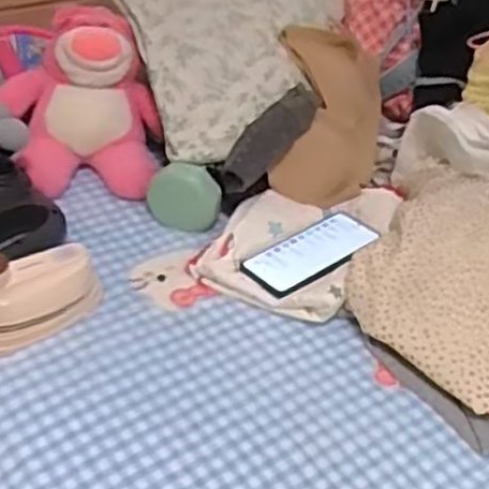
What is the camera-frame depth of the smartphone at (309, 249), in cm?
88.5
